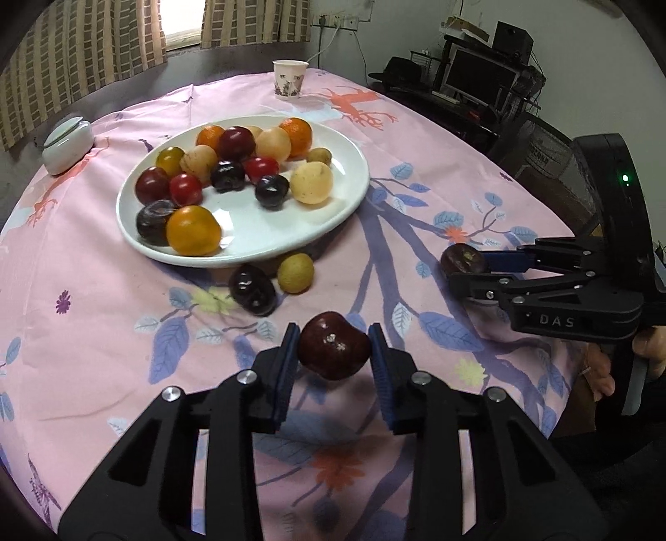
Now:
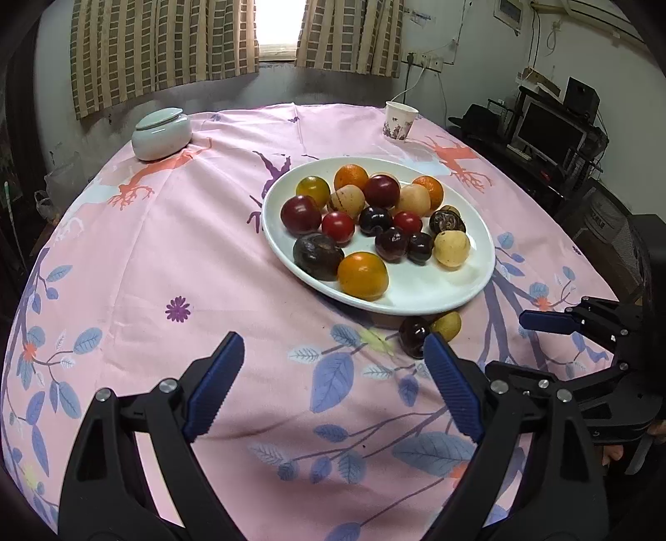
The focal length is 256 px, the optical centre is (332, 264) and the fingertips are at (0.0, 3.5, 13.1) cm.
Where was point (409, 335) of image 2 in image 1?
[236, 288]
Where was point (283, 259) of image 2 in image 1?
[124, 233]
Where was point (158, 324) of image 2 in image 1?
[51, 319]
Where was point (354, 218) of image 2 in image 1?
[203, 177]
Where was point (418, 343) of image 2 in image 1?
[247, 296]
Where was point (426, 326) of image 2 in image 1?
[266, 277]
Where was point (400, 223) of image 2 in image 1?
[251, 170]
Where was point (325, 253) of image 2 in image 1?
[157, 217]
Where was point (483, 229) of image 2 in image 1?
[358, 158]
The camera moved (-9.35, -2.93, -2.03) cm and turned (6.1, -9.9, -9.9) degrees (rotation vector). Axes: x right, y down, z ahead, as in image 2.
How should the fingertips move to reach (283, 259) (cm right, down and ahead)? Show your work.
Match in image 1: (124, 233)
Lens distortion: too large to triangulate
Estimated depth: about 19.9 cm
Right of the camera = (x - centre x) * depth / focal length = (283 - 332) * 19.9 / 256 = -3.8 cm
Down from the camera = (y - centre y) * depth / focal length = (259 - 264) * 19.9 / 256 = -0.4 cm
Offset = (right, down, depth) - fingertips = (-3.8, -0.4, 19.9) - (0.0, 3.5, 13.1) = (-3.8, -3.9, 6.8) cm
Between the fingers? no
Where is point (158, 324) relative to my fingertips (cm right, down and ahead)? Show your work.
Match in image 1: (51, 319)
Lens distortion: too large to triangulate
Estimated depth: about 17.8 cm
Right of the camera: about -15.0 cm
Down from the camera: about 5.1 cm
Offset = (right, down, depth) - fingertips = (-15.0, 5.1, 17.8) - (0.0, 3.5, 13.1) = (-15.0, 1.6, 4.7) cm
Between the fingers? no
